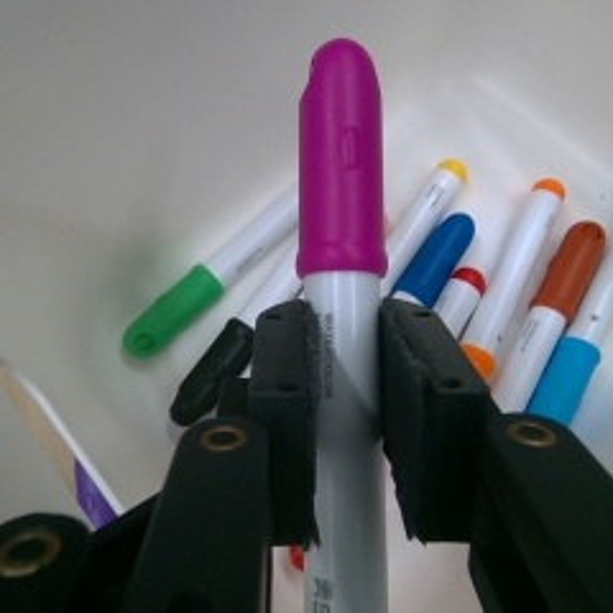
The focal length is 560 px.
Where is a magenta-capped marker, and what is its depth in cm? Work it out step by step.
Pixel: (338, 167)
Edges: (300, 158), (381, 158)
Size in pixels = 381 - 300 = 81 px
Actual size ~ 1.6 cm
Depth = focal length * actual size / size in pixels = 560 * 1.6 / 81 = 11.1 cm
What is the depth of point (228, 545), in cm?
5.3
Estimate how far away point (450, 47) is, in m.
0.26
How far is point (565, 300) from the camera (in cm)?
22.3
